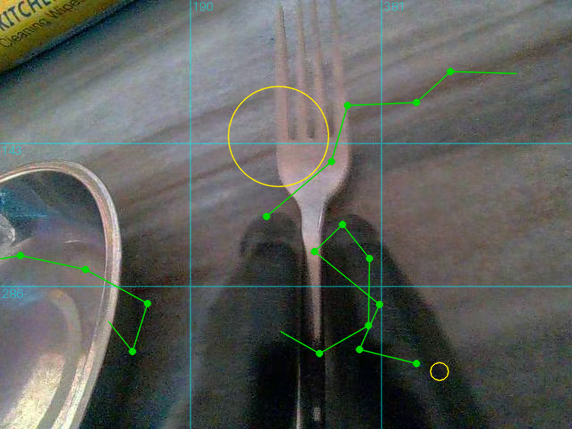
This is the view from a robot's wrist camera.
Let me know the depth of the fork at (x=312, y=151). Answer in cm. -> The fork at (x=312, y=151) sits about 12.2 centimeters away.
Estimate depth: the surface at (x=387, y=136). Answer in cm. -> Looks like 11.3 centimeters.
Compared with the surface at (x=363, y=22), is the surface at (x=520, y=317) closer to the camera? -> yes
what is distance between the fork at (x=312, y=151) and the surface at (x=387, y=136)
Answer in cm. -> Close to 2.5 centimeters.
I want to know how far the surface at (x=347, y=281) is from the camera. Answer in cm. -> Close to 7.5 centimeters.
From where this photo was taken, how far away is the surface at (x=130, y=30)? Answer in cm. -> Somewhere near 25.4 centimeters.
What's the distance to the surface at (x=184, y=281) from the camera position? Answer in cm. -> The camera is 11.4 centimeters from the surface at (x=184, y=281).
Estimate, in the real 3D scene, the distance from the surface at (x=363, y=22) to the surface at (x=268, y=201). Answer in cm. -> Looks like 8.9 centimeters.
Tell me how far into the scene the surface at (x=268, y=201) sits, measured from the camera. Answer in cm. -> I'd estimate 11.6 centimeters.
